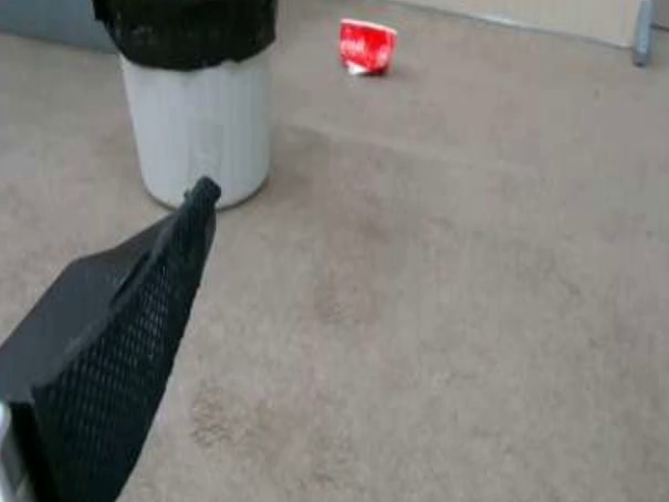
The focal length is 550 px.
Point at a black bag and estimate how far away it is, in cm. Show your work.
Position in the image: (184, 4)
Edge pixels: (93, 4), (275, 4)
Span in the image = 275 - 93 = 182 px
True span ≈ 23.3 cm
Depth = focal length * true span / span in the image = 550 * 23.3 / 182 = 70.4 cm
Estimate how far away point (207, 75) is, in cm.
72.0
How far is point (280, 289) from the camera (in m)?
0.695
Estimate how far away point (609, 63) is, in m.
1.516
